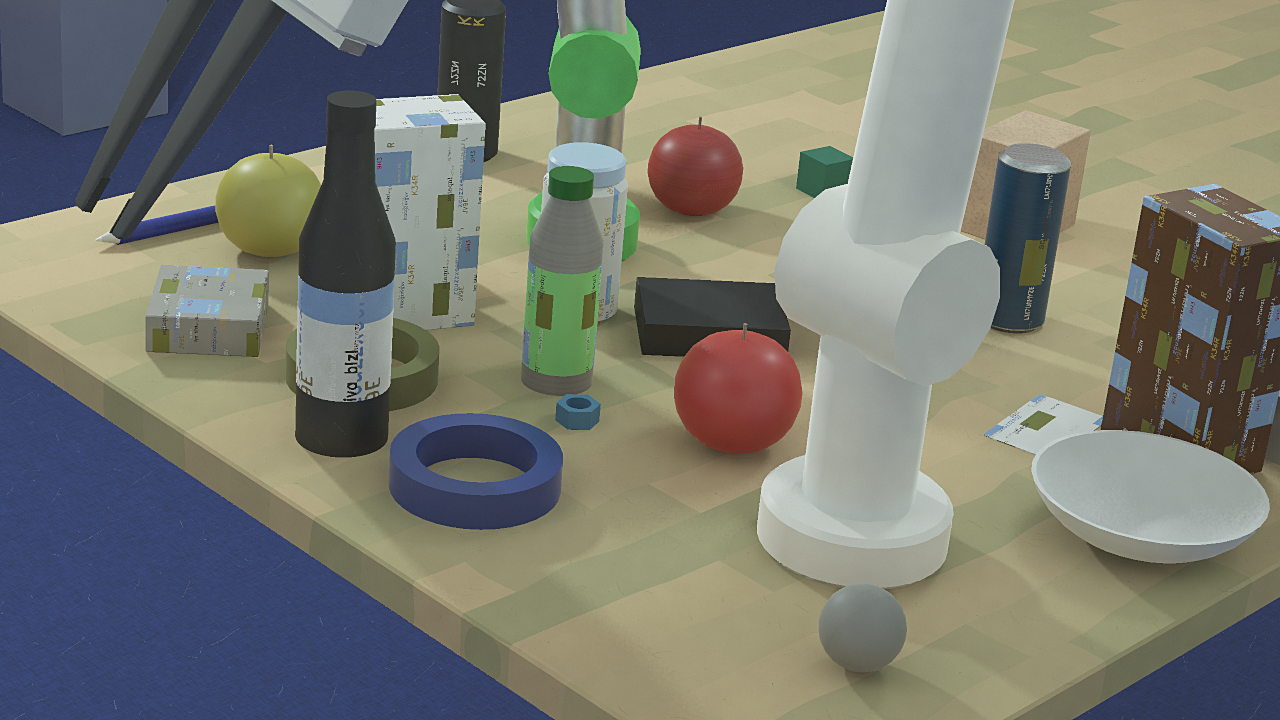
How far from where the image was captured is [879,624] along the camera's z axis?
1.318 m

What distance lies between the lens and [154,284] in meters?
1.736

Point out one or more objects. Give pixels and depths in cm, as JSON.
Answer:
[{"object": "can", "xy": [1026, 231], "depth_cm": 174.1}, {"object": "box", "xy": [703, 312], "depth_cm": 170.8}]

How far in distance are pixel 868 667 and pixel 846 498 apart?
0.132 m

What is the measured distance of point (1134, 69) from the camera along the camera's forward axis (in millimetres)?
2382

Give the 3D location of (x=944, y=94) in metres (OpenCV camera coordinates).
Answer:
(0.169, -0.147, 1.325)

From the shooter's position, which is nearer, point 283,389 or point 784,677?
point 784,677

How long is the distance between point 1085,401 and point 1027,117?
0.363m

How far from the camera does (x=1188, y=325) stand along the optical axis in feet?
5.095

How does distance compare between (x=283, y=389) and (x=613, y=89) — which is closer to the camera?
(x=283, y=389)

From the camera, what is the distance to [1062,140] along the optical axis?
6.310ft

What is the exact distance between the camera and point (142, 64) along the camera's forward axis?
3.305 ft

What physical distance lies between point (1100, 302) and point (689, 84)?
0.538 m

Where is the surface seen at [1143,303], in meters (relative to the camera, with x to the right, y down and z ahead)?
(0.334, -0.037, 1.586)

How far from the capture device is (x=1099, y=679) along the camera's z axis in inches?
54.19

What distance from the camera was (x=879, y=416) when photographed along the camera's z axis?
4.593 ft

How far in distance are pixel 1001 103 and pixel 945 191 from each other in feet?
3.061

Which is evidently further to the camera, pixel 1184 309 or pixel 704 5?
pixel 704 5
